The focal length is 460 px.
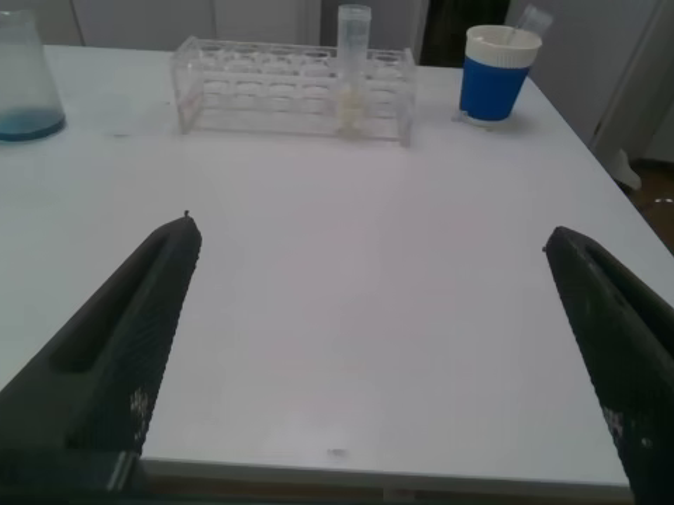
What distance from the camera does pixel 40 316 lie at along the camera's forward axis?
28.4cm

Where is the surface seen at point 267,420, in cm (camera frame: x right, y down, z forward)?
(-3.6, 8.8, 23.8)

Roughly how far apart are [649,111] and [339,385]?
1.899 meters

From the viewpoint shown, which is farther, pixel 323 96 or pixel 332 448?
pixel 323 96

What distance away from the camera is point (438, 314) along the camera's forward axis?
29.9 centimetres

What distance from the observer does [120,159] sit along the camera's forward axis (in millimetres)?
431

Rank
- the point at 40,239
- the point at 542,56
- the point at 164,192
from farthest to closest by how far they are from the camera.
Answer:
the point at 542,56 → the point at 164,192 → the point at 40,239

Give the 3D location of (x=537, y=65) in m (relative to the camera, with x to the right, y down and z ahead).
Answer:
(0.654, -0.612, 1.487)

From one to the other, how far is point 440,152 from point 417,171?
0.050 m

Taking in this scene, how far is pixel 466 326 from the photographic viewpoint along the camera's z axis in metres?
0.292

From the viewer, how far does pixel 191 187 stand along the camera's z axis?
401mm

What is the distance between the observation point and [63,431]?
0.061m

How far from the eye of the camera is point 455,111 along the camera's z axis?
54.6 cm

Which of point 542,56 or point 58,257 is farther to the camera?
point 542,56

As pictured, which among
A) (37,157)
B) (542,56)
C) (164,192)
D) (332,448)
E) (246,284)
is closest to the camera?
(332,448)

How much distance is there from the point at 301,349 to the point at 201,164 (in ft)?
0.771

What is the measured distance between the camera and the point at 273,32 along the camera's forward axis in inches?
44.77

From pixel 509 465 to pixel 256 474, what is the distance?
0.412ft

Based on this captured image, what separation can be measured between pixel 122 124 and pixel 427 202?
33.3 cm

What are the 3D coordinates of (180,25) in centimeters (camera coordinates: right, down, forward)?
(-45.0, -65.2, 130.7)

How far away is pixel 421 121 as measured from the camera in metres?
0.523

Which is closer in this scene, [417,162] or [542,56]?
[417,162]

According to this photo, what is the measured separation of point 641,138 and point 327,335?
1966mm
